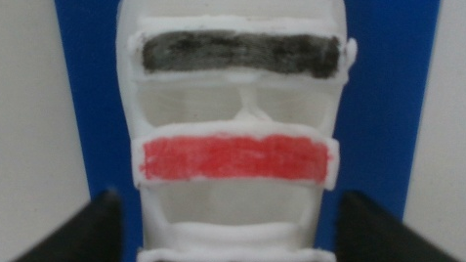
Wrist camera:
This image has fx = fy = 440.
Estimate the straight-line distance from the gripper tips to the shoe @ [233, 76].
0.051 meters in a straight line.
